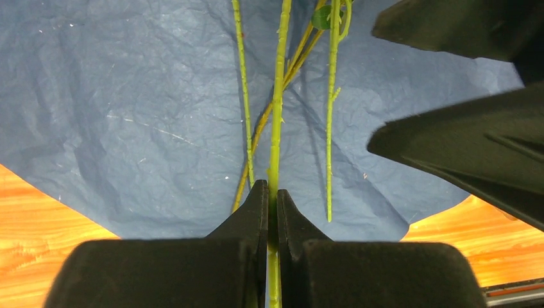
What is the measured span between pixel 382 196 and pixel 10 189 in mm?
433

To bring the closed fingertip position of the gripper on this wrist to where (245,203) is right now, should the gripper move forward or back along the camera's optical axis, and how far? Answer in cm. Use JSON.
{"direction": "back", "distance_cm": 4.0}

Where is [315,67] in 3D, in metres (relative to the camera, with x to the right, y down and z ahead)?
(0.041, -0.096, 0.295)

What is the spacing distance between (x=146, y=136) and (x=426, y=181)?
345 millimetres

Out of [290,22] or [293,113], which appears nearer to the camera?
[290,22]

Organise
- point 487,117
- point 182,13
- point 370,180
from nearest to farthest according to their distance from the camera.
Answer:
1. point 487,117
2. point 182,13
3. point 370,180

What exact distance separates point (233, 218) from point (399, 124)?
6.4 cm

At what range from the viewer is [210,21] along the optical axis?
268 mm

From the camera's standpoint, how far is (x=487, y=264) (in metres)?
0.441

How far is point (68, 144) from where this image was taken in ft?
0.944

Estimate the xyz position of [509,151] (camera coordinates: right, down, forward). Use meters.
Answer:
(0.071, -0.002, 0.084)

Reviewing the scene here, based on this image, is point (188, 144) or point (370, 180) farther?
point (370, 180)

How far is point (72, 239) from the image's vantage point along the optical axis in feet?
1.066

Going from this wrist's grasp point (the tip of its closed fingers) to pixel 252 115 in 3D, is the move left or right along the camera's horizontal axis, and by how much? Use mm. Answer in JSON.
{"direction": "left", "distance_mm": 26}

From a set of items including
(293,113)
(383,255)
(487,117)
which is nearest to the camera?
(383,255)

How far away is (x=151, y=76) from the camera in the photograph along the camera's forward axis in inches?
10.91

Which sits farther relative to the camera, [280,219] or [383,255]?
[280,219]

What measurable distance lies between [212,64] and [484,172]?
253 millimetres

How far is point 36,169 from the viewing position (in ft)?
0.957

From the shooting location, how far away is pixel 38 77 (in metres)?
0.263

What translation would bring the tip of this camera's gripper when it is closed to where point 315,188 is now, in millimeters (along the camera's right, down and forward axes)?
(48, 21, 195)

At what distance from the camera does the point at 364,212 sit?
364 mm

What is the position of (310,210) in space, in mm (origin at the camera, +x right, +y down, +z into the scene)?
(43, 68, 355)

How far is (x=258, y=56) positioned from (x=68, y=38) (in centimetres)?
17.9

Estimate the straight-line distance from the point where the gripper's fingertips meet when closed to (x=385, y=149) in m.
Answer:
0.068

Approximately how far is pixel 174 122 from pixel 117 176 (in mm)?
91

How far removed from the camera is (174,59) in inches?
10.83
